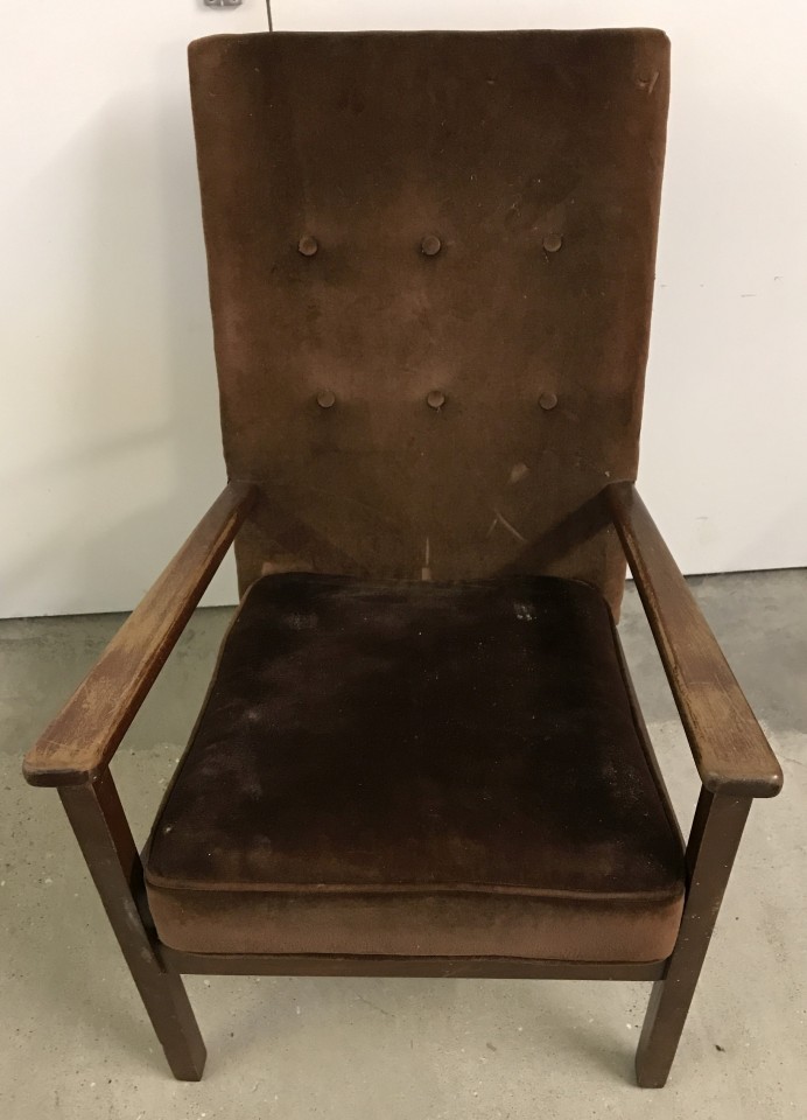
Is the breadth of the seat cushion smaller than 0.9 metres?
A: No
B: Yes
B: Yes

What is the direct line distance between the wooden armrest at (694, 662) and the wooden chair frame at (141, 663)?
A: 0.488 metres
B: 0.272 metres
A: 0.488 metres

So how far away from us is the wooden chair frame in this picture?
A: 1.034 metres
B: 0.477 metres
A: 1.034 metres

